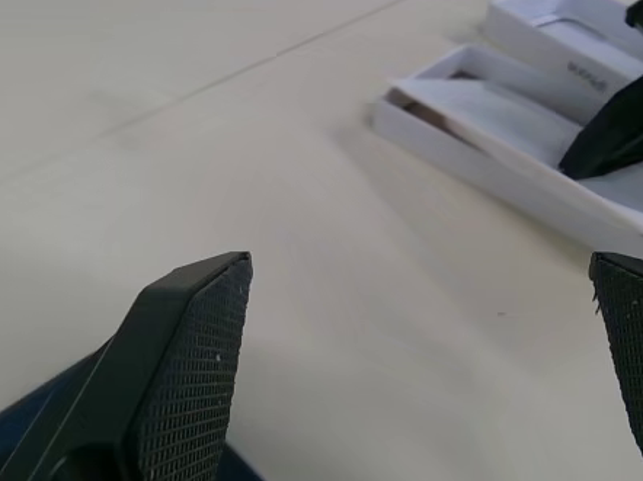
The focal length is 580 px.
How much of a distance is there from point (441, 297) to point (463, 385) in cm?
3.8

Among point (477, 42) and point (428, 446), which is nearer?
point (428, 446)

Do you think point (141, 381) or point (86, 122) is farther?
point (86, 122)

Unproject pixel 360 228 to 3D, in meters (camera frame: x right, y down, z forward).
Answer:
(0.016, -0.005, 0.238)

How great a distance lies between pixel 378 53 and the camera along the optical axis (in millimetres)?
346

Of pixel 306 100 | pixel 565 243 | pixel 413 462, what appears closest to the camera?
pixel 413 462

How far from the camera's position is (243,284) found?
10.0 centimetres

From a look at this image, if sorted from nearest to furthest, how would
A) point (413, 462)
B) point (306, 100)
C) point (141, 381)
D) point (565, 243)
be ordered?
point (141, 381) < point (413, 462) < point (565, 243) < point (306, 100)

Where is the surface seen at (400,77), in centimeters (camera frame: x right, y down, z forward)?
(4.6, -9.3, 32.6)

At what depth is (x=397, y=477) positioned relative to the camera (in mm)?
165

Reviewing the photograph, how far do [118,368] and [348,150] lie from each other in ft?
0.720

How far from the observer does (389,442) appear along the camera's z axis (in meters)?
0.172

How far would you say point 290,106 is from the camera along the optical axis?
0.982 feet

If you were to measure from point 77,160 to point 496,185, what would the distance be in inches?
7.35

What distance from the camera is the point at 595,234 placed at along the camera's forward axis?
9.13 inches

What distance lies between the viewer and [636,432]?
3.24 inches

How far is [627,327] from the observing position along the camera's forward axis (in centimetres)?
8.6

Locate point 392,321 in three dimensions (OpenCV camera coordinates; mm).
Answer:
(25, 29, 204)

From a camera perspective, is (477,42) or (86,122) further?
(477,42)

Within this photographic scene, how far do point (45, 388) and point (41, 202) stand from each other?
90mm

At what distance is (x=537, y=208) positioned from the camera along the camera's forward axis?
24.5cm

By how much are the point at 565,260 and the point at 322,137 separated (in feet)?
0.417

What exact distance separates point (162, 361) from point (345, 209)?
18.3 centimetres
